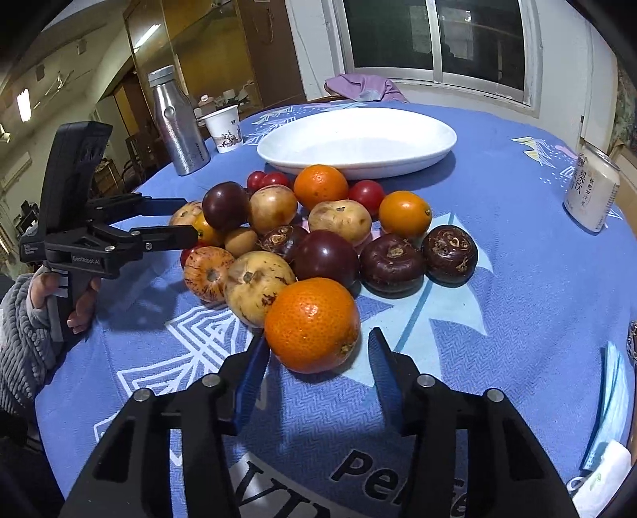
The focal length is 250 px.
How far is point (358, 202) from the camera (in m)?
0.176
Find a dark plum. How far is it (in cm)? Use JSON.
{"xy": [325, 255], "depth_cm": 13.3}
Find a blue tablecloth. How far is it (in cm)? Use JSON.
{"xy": [518, 319], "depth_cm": 11.7}
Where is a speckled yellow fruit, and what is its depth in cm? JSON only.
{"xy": [259, 287], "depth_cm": 12.5}
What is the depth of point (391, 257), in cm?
14.5
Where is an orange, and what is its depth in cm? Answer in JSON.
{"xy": [313, 325], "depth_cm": 9.9}
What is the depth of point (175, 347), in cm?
14.6
